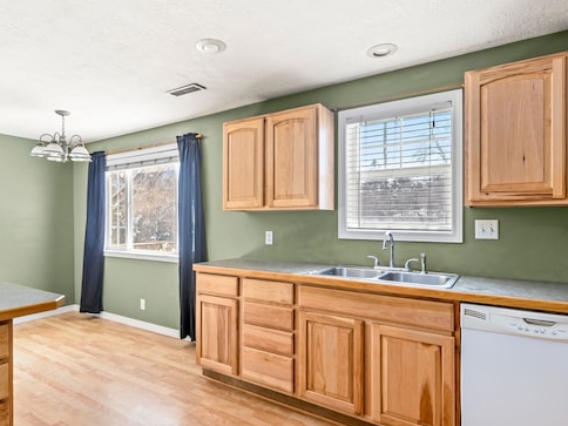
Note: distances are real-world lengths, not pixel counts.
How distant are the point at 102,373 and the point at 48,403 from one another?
0.53 meters

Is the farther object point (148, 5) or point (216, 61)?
point (216, 61)

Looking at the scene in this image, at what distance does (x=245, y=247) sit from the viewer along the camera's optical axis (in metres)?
3.58

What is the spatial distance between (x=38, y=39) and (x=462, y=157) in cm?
283

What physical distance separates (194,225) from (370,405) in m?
2.39

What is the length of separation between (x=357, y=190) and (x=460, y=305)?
1262 millimetres

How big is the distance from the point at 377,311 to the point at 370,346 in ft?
0.73

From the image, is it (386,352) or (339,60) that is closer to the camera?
(386,352)

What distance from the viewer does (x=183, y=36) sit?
2.18 m

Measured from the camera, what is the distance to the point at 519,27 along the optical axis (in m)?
2.22

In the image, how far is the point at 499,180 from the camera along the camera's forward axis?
214 centimetres

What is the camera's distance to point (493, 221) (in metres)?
2.47

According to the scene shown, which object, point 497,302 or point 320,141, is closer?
point 497,302

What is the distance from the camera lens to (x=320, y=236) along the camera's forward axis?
313 centimetres

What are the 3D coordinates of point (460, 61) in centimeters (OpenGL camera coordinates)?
(121, 104, -258)

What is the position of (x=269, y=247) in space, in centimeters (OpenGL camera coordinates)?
(-15, -32, -343)

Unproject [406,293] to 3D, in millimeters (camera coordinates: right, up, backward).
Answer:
(681, -453, -2094)

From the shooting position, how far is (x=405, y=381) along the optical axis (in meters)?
2.12

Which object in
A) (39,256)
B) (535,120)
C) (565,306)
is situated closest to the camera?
(565,306)

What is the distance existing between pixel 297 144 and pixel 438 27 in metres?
1.17

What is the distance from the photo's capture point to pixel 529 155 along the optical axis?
2069 millimetres

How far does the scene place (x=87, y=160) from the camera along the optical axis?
3.42 metres

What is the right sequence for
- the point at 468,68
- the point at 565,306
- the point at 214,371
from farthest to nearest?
1. the point at 214,371
2. the point at 468,68
3. the point at 565,306
